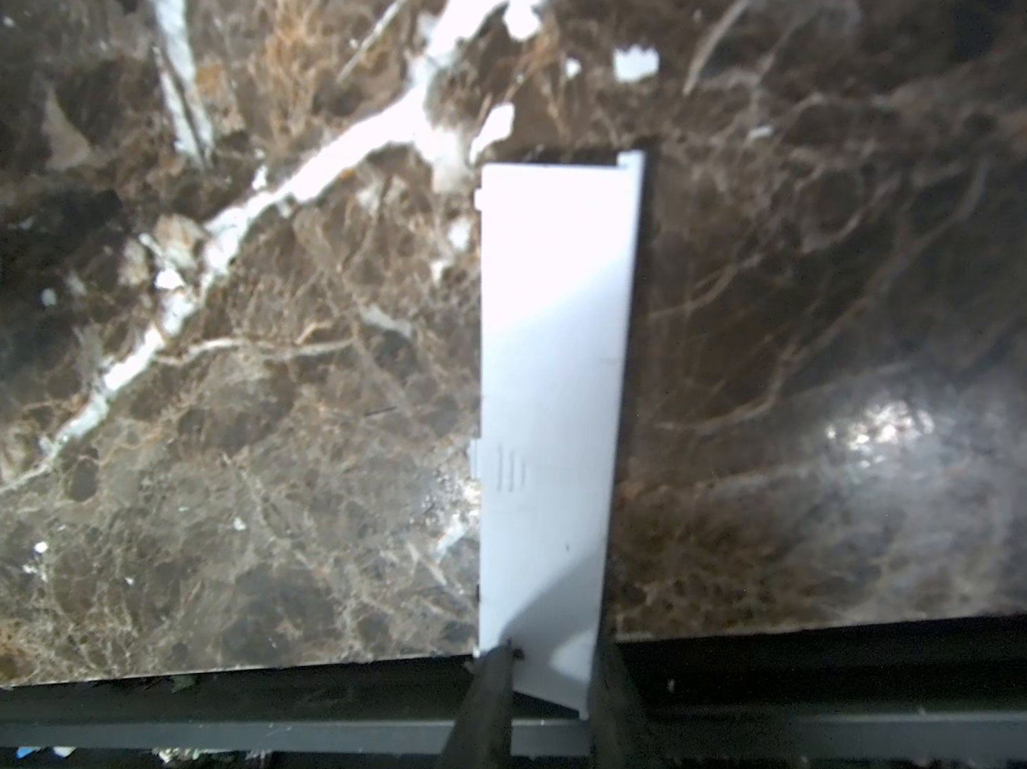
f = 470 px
Operator: Tell me the actual length of the thin white plastic strip near (560, 215). Answer in mm. Format: JSON
Robot: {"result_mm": 86}
Operator: Jaw opening for the thin white plastic strip near (560, 215), in mm? Format: JSON
Robot: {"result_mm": 25}
Operator: Say the depth of the thin white plastic strip near (560, 215). Answer in mm. Format: JSON
Robot: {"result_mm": 75}
